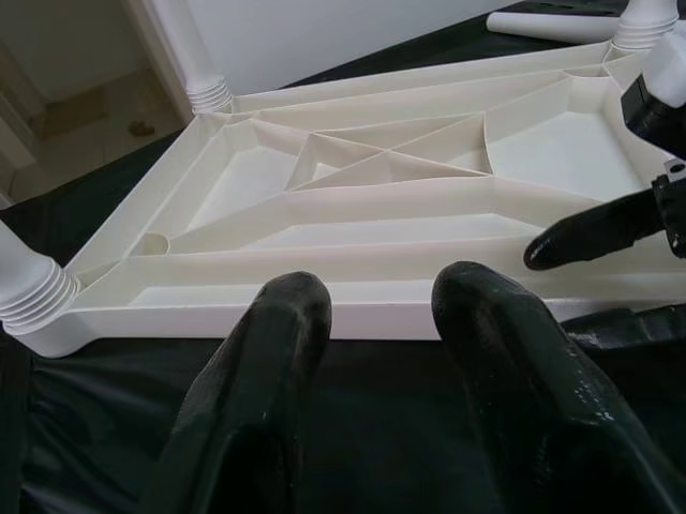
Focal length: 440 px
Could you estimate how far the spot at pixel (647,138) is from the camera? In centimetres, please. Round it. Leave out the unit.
16

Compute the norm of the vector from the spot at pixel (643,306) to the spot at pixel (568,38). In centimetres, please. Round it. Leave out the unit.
43

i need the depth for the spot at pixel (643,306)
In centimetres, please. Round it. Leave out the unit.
17

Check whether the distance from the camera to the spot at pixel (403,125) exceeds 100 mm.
yes

